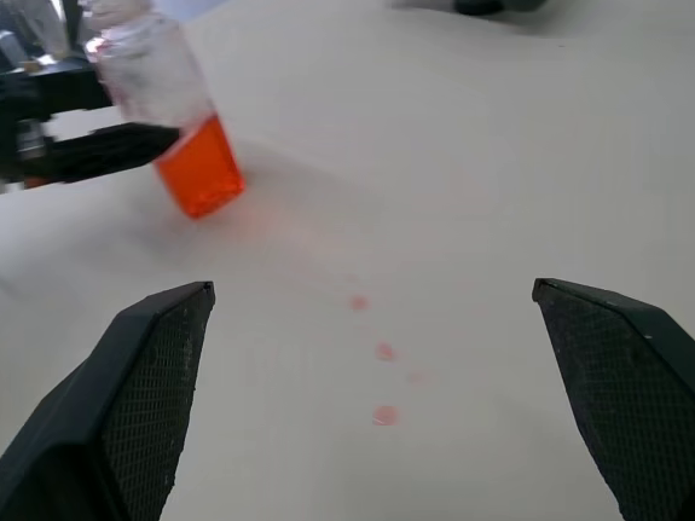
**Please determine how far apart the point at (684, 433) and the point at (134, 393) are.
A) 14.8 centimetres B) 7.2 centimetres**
B

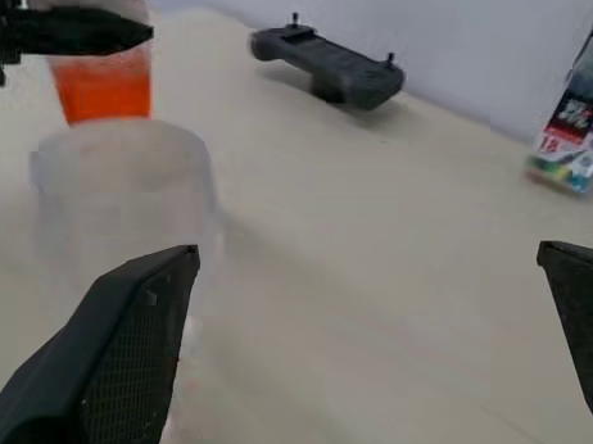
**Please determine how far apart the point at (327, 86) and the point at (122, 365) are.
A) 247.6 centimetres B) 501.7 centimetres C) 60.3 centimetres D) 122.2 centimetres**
C

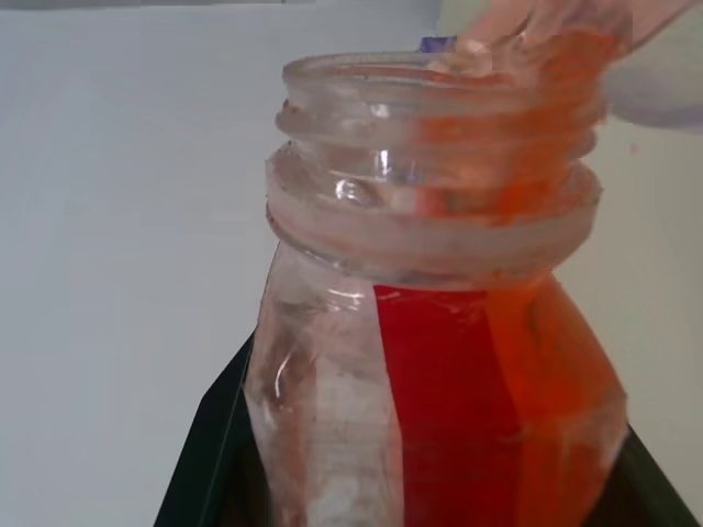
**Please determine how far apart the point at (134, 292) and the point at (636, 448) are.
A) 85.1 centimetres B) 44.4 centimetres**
B

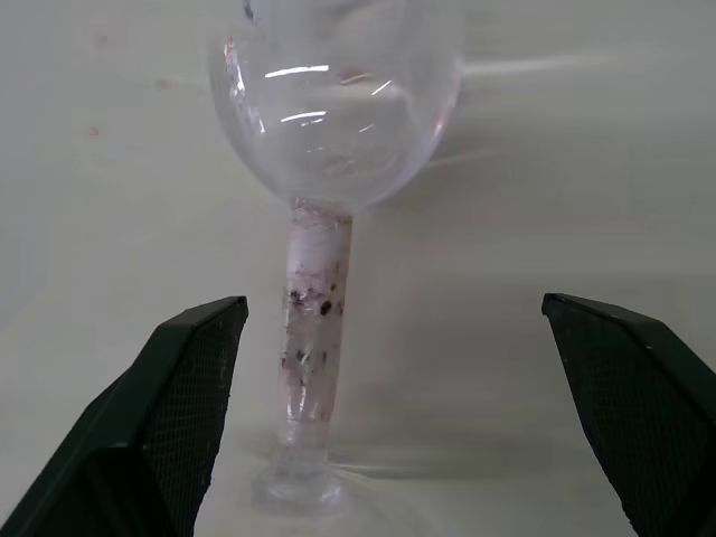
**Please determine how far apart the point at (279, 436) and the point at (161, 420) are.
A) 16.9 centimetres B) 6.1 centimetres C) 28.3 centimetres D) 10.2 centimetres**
B

